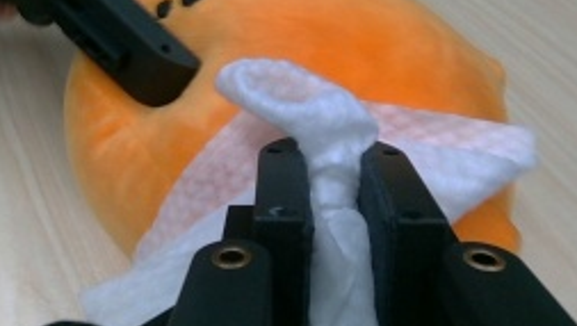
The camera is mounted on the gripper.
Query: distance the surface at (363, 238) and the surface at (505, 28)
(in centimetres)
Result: Straight line: 26.4cm.
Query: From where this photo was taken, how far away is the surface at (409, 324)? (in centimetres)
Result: About 7.9cm.
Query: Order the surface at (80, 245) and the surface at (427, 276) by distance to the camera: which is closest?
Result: Looks like the surface at (427, 276).
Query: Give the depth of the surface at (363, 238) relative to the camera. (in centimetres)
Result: It's roughly 8.9cm from the lens.
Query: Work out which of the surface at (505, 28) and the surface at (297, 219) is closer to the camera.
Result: Should be the surface at (297, 219).
